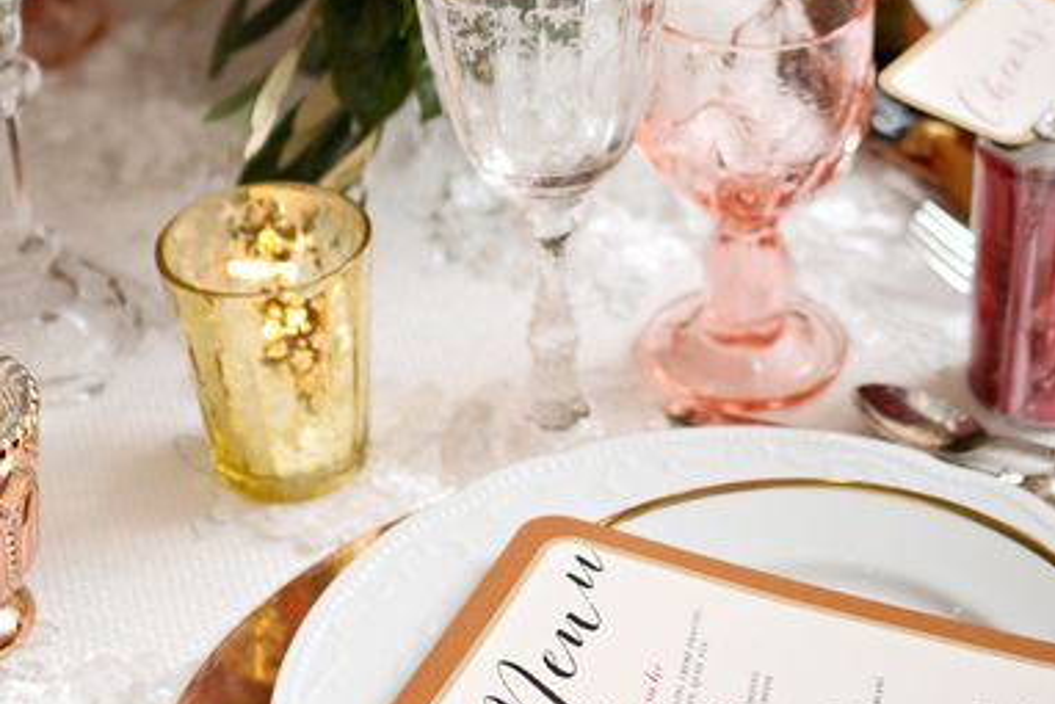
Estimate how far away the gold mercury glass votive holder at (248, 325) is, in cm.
95.7
